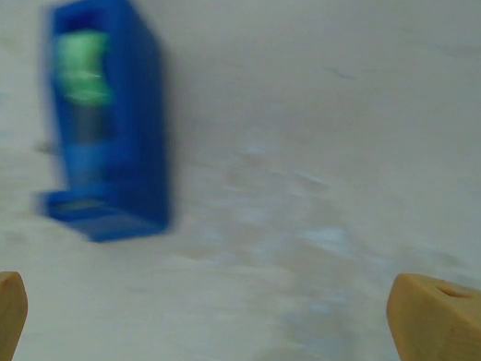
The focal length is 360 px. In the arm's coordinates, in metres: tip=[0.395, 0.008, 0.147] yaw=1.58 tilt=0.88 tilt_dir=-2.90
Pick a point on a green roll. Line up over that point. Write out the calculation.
Green roll: pixel (84, 69)
Where the gripper would land: (268, 298)
Offset right in the image ≈ -0.086 m
Offset up in the image ≈ 0.118 m
Image right, in the arm's axes = (cos(yaw), sin(yaw)) = (cos(1.58), sin(1.58)) = (-0.009, 1.000)
Image up, in the arm's axes = (-sin(yaw), cos(yaw)) = (-1.000, -0.009)
Move = offset right × image right + offset up × image up = -0.086 × (-0.009, 1.000) + 0.118 × (-1.000, -0.009) = (-0.117, -0.087) m
Goal = tip + move = (0.395, 0.008) + (-0.117, -0.087) = (0.278, -0.079) m
Distance to move = √((-0.117)² + (-0.087)²) = 0.146 m
Lined up already (within 0.02 m)? 0.146 ≥ 0.02, so no
